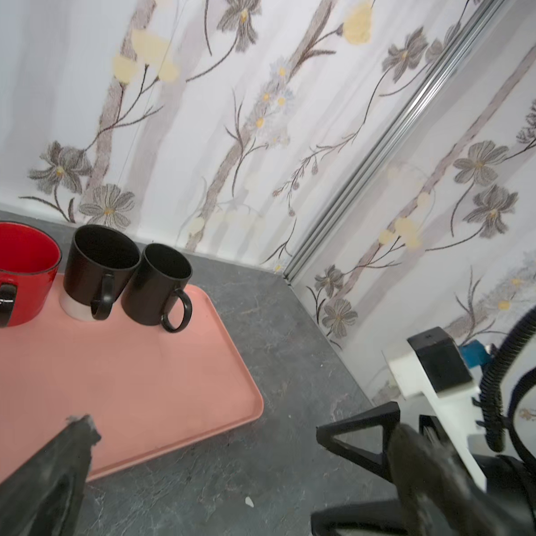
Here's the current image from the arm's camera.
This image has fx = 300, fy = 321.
Q1. The arm must reach the red mug at (11, 255), starting from the dark mug at (165, 280); which direction across the image is that, right or left?
A1. left

Q2. If a sideways scanning beam hits the red mug at (11, 255) after the dark mug at (165, 280), is it travelling toward the left or right?
A2. left

